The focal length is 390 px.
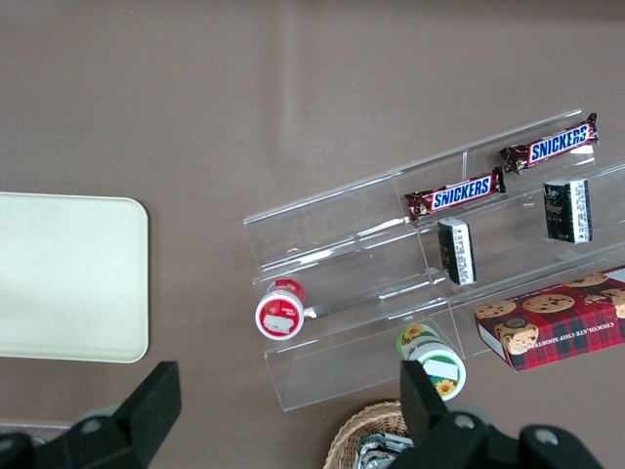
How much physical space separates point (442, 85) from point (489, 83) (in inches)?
2.63

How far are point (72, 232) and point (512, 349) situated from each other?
2.024 ft

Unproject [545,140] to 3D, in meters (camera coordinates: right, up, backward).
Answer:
(0.289, 0.117, -0.498)

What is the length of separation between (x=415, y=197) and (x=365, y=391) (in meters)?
0.32

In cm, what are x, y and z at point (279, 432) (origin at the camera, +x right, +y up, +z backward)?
(-6.2, -32.1, -62.3)

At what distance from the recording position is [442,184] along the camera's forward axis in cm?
57.3

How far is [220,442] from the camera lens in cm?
62.9

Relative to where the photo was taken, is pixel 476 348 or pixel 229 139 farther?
pixel 229 139

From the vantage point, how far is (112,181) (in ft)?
1.93

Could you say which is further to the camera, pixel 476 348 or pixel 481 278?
pixel 481 278

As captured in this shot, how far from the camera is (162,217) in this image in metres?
0.59

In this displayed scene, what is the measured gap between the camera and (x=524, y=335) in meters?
0.36

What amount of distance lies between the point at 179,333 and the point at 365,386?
30.4cm

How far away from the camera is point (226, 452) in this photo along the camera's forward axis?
63.1 centimetres

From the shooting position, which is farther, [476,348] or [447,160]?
[447,160]

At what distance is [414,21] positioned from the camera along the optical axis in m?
0.55

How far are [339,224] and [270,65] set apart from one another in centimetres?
25.1

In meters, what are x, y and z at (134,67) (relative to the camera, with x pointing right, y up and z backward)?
(-0.269, 0.240, -0.571)

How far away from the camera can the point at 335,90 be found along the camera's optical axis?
0.56 metres

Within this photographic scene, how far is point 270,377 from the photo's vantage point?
0.61 metres

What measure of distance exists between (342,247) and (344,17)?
33.1 centimetres
